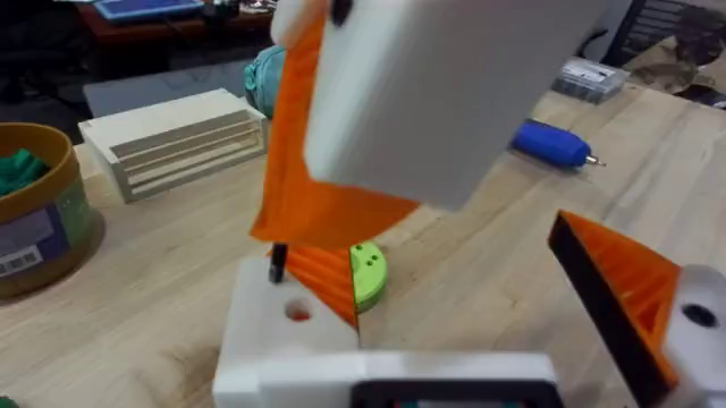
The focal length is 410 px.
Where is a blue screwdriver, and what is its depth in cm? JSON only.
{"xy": [554, 144], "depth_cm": 54.4}
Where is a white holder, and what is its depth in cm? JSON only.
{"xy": [267, 339], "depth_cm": 10.6}
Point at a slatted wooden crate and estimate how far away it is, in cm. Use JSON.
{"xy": [176, 138], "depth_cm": 48.4}
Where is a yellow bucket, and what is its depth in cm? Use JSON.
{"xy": [47, 231], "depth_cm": 32.7}
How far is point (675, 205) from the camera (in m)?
0.508
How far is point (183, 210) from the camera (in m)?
0.446
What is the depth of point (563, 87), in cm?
77.4
